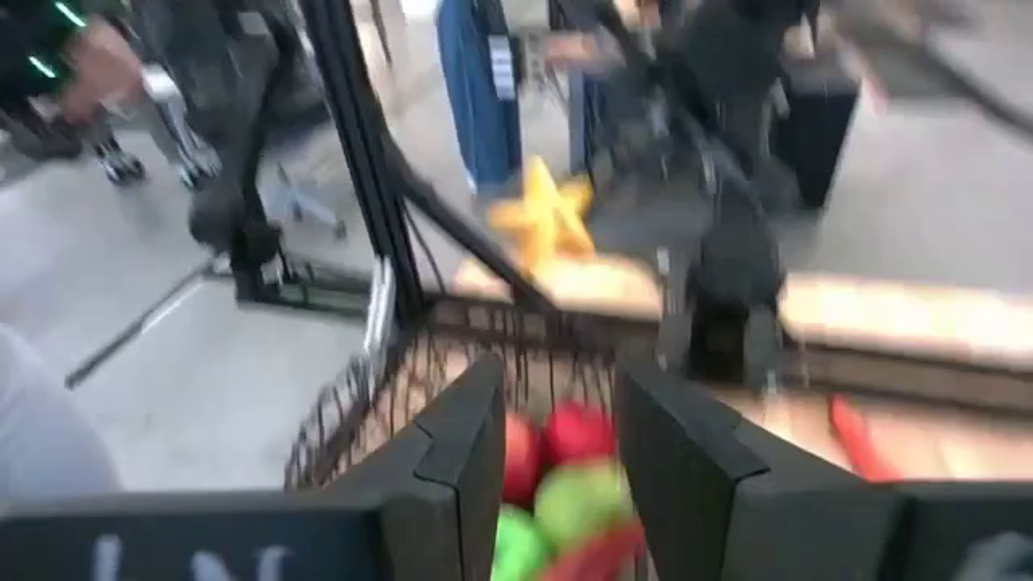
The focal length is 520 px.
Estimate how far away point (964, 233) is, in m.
2.032
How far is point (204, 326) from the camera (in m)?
2.023
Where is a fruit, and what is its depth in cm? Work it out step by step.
Pixel: (583, 501)
Endpoints: (565, 466), (596, 533)
Size in the image = sqrt((596 - 565)**2 + (533 - 466)**2) = 74 px
Real size ~ 5.3 cm
Depth = focal length * real size / size in the image = 520 * 5.3 / 74 = 37.2 cm
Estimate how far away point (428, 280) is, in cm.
67.1
